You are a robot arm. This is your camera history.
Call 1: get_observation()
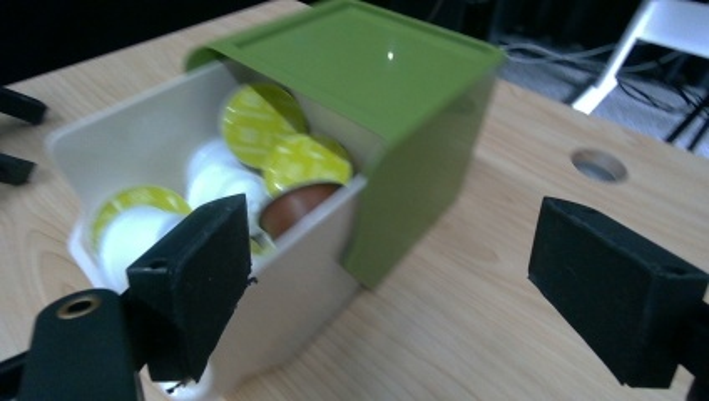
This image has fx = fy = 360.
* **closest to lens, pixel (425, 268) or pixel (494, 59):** pixel (494, 59)
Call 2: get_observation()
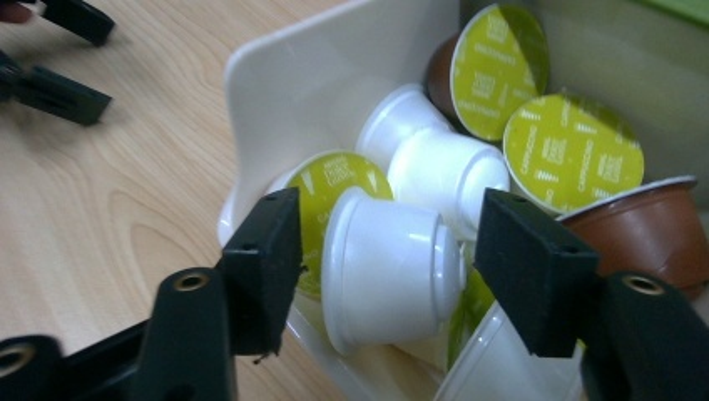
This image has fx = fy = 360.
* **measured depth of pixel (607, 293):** 6 cm
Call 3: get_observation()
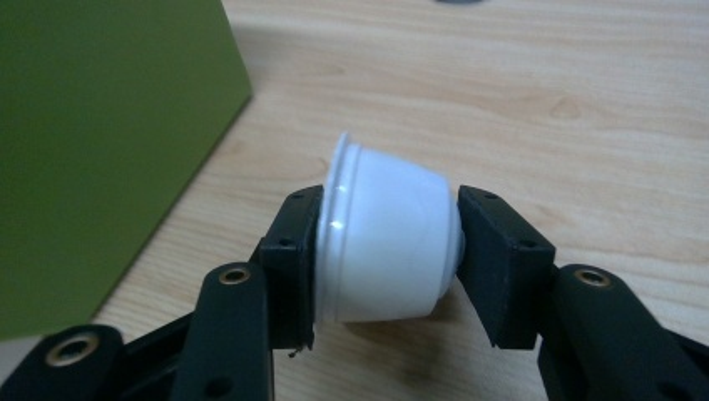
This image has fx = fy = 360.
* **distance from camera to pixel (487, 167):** 14 cm
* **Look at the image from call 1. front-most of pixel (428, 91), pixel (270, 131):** pixel (428, 91)
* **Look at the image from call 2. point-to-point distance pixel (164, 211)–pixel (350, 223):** 14 cm
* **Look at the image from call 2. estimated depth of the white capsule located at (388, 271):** 9 cm
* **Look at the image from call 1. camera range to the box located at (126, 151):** 21 cm
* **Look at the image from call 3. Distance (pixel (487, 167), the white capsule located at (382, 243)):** 8 cm
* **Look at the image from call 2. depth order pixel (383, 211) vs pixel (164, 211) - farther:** pixel (164, 211)
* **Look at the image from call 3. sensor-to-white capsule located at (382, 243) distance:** 8 cm
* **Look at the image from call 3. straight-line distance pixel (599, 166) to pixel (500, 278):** 9 cm
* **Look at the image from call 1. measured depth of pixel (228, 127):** 22 cm
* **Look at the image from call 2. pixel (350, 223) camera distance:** 10 cm
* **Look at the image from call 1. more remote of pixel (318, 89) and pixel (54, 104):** pixel (54, 104)
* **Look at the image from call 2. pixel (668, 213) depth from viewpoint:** 10 cm
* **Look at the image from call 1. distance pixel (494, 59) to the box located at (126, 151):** 22 cm
